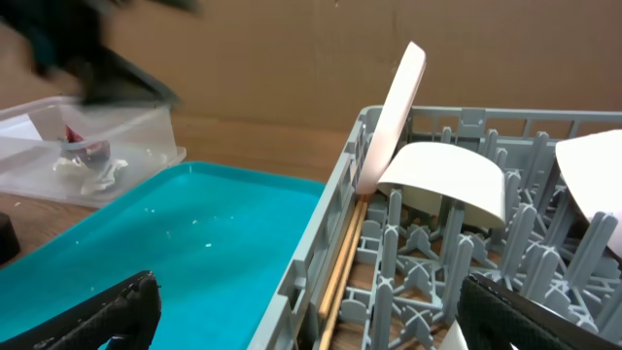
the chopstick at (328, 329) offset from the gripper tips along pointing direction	9 cm.
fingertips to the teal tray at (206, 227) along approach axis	26 cm.
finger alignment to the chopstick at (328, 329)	Right: 1 cm, down: 13 cm.
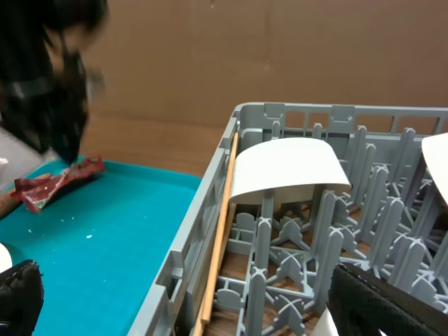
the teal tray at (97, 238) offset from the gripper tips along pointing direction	22 cm.
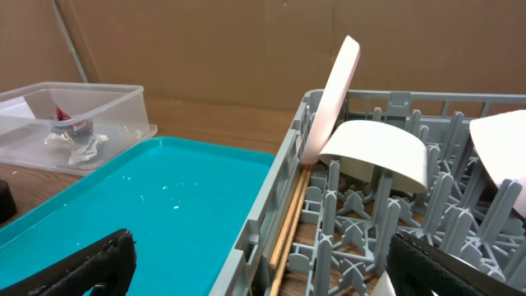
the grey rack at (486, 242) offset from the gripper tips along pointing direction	13 cm.
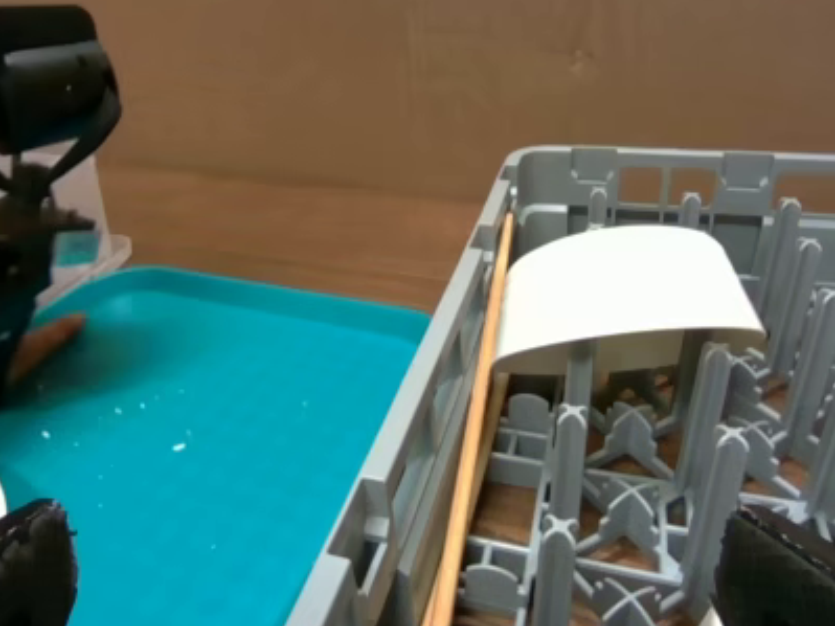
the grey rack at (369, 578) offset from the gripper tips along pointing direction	8 cm.
